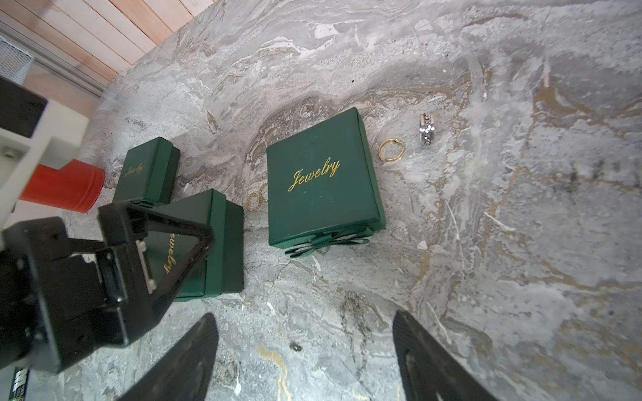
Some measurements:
Operator: If you push the marble sideways from its left side, as seen from the camera, does it move away from the gripper or toward the gripper?
A. toward the gripper B. away from the gripper
Robot: B. away from the gripper
Operator: Which side edge of the image is the marble not close to, left or right?
A. right B. left
Robot: B. left
